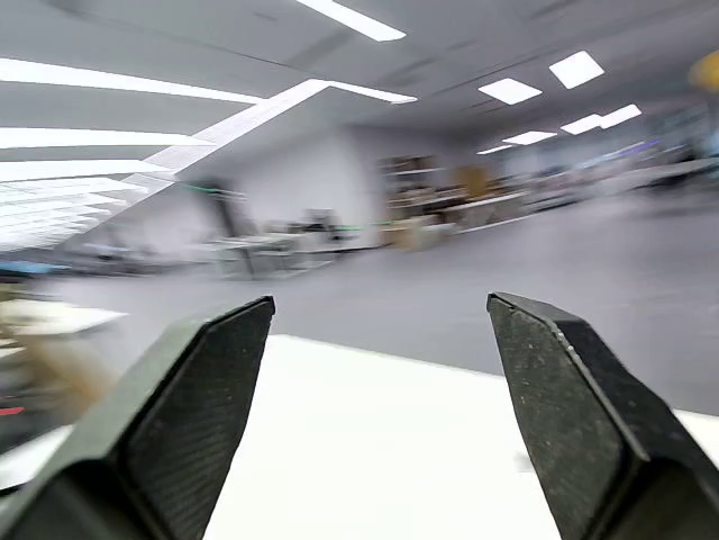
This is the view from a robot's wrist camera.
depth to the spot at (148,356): 6.4 centimeters.
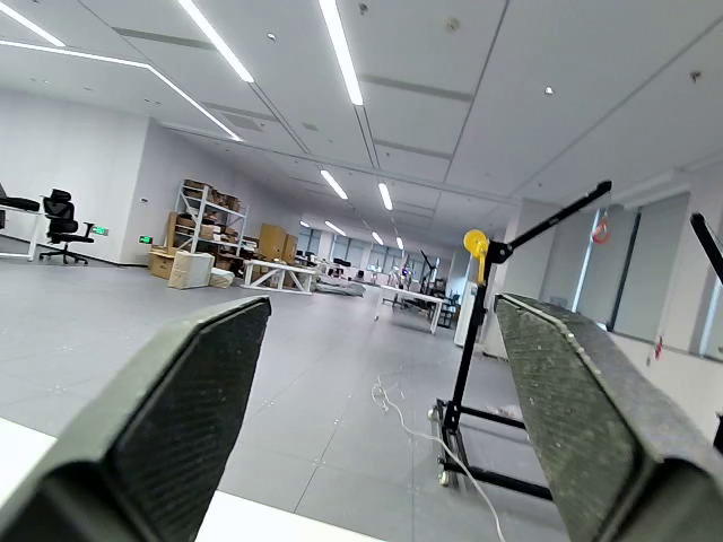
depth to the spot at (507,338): 9.2 centimeters.
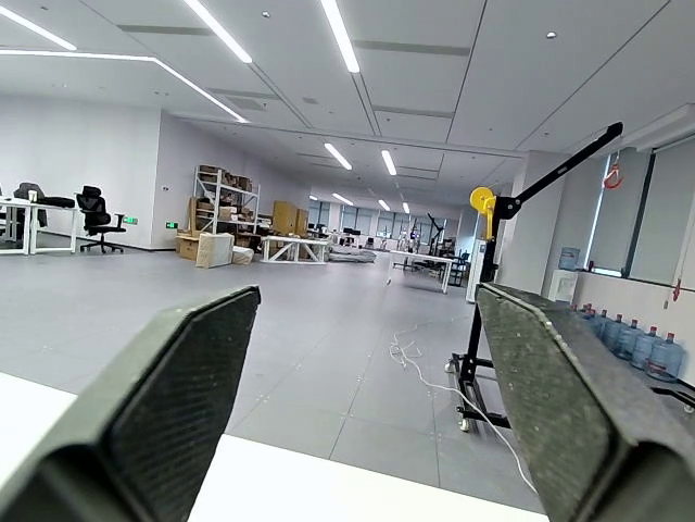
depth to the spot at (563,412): 6.2 centimeters.
